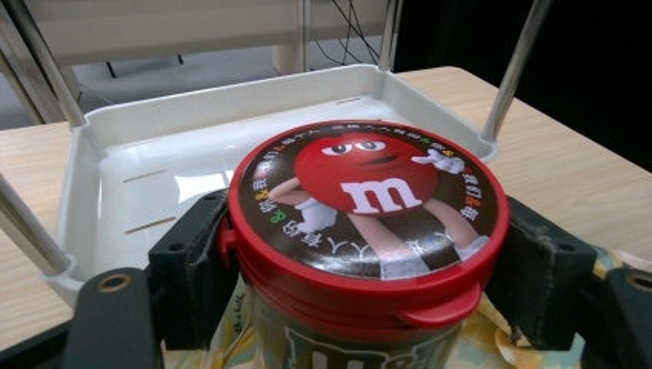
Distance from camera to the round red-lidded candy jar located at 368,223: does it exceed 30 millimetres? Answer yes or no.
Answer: yes
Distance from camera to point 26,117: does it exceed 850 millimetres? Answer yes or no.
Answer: yes
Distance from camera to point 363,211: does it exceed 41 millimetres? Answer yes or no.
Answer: yes
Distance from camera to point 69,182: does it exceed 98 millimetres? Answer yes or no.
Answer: yes
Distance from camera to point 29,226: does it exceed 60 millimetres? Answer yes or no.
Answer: yes
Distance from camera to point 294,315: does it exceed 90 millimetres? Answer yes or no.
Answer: no
